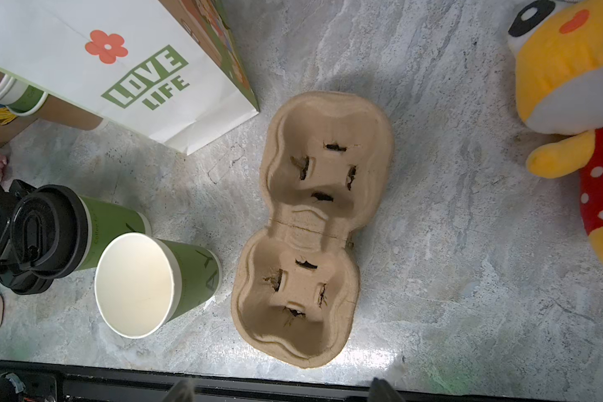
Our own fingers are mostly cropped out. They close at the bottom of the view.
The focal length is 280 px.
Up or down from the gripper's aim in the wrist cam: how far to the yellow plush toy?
up: 4 inches
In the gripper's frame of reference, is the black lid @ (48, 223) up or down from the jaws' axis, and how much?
down: 1 inch
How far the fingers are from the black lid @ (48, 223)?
11 inches
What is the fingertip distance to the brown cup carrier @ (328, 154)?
9 inches
